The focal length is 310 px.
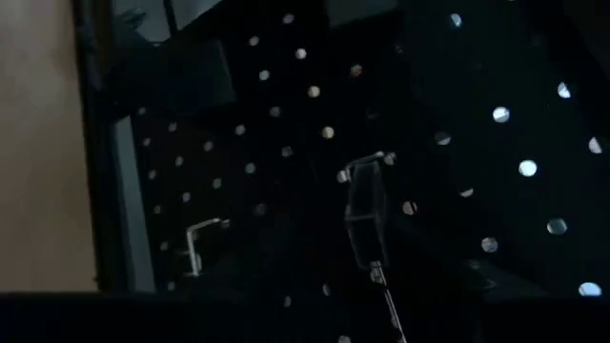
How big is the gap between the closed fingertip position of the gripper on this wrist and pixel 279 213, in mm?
112

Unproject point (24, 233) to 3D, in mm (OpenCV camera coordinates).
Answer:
(-205, 44, 221)

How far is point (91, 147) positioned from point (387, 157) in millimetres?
266

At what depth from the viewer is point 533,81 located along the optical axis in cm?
16.9

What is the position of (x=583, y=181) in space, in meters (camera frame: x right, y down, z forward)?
(0.140, 0.005, 0.155)

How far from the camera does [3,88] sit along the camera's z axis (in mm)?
245

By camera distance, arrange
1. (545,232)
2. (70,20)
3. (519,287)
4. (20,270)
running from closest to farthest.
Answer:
(519,287)
(545,232)
(20,270)
(70,20)

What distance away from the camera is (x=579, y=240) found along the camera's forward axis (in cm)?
15.3

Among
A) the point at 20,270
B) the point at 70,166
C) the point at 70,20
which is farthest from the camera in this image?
the point at 70,20

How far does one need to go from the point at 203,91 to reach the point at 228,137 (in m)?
0.040

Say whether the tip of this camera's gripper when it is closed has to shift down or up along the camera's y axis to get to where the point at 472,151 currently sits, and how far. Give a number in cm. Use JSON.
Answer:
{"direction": "up", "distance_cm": 3.0}

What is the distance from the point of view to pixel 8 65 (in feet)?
0.836

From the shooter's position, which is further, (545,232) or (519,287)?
(545,232)

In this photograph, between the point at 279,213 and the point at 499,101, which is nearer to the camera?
the point at 499,101

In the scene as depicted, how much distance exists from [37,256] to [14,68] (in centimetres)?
16.2

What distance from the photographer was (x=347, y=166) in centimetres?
20.1

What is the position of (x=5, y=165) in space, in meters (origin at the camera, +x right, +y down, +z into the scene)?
(-0.224, -0.005, 0.227)

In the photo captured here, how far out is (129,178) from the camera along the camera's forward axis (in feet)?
0.913

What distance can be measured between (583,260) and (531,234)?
0.079 feet

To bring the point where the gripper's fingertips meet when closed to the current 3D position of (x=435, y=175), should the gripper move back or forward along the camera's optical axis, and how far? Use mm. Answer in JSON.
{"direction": "forward", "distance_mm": 72}

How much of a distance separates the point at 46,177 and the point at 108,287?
0.102m

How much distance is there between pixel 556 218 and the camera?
15.7cm

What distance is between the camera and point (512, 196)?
166mm

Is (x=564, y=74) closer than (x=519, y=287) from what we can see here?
No

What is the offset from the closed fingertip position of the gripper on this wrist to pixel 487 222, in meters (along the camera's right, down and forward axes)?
(0.088, 0.009, 0.059)

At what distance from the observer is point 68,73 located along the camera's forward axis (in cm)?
29.6
